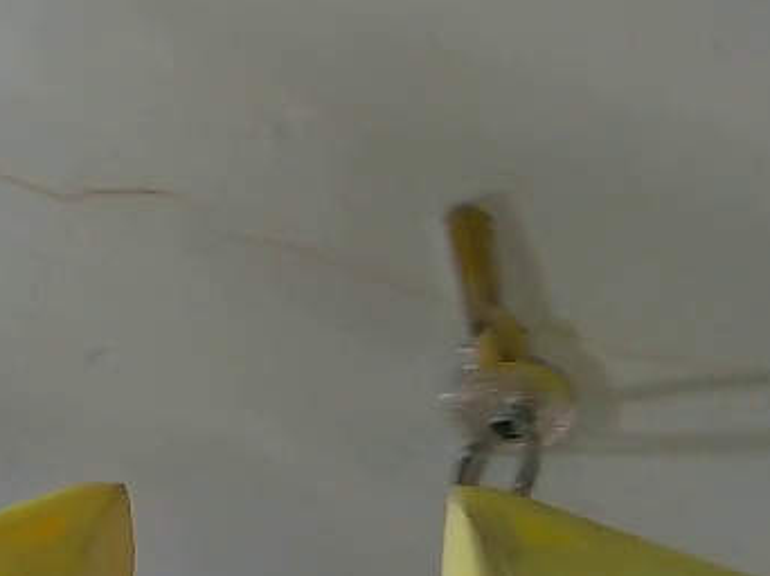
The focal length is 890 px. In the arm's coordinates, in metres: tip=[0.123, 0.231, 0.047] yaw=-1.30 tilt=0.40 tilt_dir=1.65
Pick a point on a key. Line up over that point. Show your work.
Key: pixel (496, 347)
Going straight down, the gripper lands at: (373, 386)
Offset right in the picture ≈ 0.015 m
Offset up in the picture ≈ 0.010 m
Picture right, in the arm's axes = (cos(yaw), sin(yaw)) = (cos(-1.30), sin(-1.30)) = (0.267, -0.964)
Picture up, in the arm's axes = (-sin(yaw), cos(yaw)) = (0.964, 0.267)
Move = offset right * picture right + offset up * picture up = 0.015 * (0.267, -0.964) + 0.010 * (0.964, 0.267) = (0.014, -0.012) m
Target = tip + move = (0.123, 0.231) + (0.014, -0.012) = (0.137, 0.219) m
Length of the move = sqrt(0.014^2 + (-0.012)^2) = 0.018 m
Lined up already (within 0.02 m)? 0.018 < 0.02, so yes
